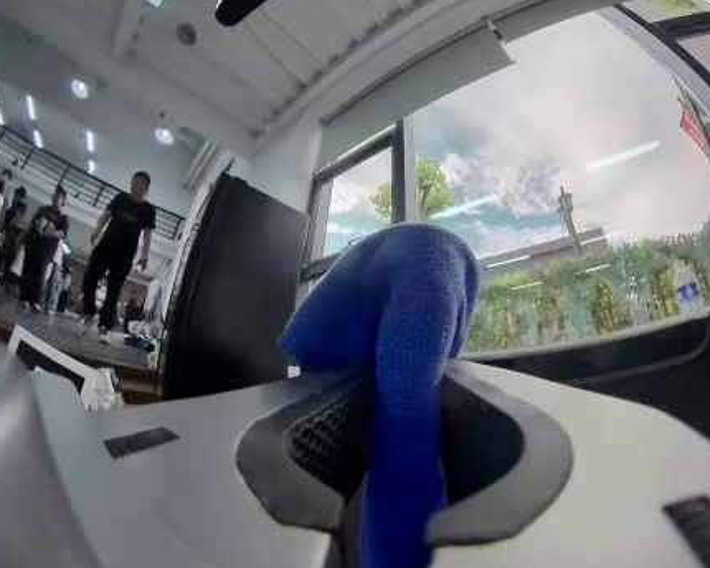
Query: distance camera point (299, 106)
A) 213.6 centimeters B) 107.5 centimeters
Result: A
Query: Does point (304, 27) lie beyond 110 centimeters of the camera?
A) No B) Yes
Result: B
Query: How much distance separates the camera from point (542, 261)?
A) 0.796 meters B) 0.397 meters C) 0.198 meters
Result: A
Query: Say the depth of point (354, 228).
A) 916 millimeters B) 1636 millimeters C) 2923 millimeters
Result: B
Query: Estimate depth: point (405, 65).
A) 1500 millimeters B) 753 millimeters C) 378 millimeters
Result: A
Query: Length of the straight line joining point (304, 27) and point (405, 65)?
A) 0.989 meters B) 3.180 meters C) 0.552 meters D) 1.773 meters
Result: A
